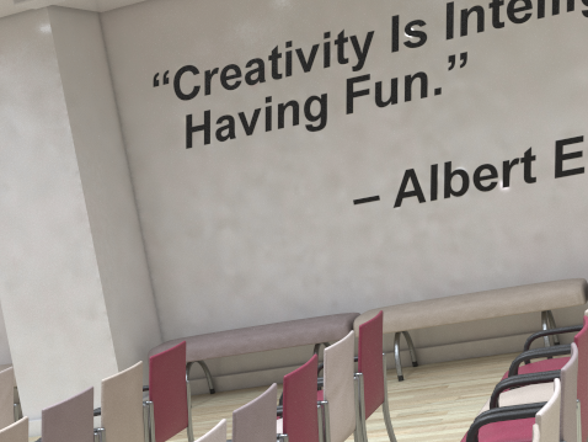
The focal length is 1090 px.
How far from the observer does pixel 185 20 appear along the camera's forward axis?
31.2ft

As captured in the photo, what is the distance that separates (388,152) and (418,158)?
0.87 feet

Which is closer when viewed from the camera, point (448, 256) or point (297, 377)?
point (297, 377)

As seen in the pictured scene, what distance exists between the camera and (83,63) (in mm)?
9386

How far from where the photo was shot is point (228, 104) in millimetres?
9459

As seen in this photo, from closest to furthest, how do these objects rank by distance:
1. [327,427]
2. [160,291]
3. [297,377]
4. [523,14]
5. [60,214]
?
[297,377]
[327,427]
[523,14]
[60,214]
[160,291]

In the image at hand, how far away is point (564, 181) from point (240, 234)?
2810mm

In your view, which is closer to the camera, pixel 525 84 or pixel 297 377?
pixel 297 377

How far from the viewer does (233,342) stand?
904 cm

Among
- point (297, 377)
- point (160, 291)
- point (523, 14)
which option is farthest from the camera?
point (160, 291)

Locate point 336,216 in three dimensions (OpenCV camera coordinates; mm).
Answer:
(360, -44, 9227)

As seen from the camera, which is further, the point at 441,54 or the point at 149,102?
the point at 149,102

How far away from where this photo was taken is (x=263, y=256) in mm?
9492

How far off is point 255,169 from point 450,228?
1.78 metres

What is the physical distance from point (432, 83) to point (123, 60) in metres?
2.83

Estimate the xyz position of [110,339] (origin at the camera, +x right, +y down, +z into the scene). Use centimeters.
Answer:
(-152, 97, 910)

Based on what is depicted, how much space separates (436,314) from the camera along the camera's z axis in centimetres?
844

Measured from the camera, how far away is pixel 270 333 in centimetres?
895

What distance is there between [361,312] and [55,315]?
8.41ft

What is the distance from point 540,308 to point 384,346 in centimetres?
156

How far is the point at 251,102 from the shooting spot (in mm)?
9383

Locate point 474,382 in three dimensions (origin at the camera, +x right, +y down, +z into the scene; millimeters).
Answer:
(1315, 1172, 7988)

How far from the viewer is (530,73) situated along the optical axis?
337 inches
